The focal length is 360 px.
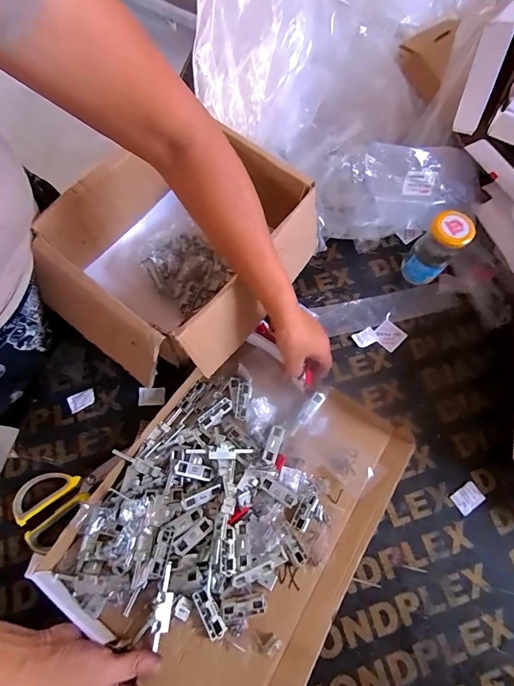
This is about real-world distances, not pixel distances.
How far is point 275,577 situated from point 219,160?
1.550ft

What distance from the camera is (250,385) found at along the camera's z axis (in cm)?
51.8

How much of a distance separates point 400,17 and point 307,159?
31.9 cm

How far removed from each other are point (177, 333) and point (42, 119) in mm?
254

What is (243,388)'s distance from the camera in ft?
1.707

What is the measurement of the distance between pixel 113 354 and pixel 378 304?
42.5cm

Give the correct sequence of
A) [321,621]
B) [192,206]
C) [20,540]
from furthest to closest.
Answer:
[20,540], [321,621], [192,206]

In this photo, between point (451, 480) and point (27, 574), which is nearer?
point (27, 574)

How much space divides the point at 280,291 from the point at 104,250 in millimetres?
315

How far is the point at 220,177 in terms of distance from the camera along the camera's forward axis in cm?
33.0

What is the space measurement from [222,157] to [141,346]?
0.230 meters

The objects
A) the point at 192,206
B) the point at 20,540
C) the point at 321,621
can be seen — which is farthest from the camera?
the point at 20,540

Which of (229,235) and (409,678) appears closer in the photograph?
(229,235)

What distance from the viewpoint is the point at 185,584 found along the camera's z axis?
0.420 meters

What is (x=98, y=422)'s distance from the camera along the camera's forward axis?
1.713ft

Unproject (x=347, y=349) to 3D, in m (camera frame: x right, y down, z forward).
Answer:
(0.146, 0.011, 0.574)

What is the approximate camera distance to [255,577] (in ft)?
1.435

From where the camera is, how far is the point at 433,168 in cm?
55.9

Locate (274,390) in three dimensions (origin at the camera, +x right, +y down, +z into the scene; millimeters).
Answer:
(26, 69, 521)

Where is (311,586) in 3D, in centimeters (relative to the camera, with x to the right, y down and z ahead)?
(6.8, 30.1, 44.0)

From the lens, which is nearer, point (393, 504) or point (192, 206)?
point (192, 206)

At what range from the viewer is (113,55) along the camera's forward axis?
22.9 cm

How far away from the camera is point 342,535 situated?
0.468 m
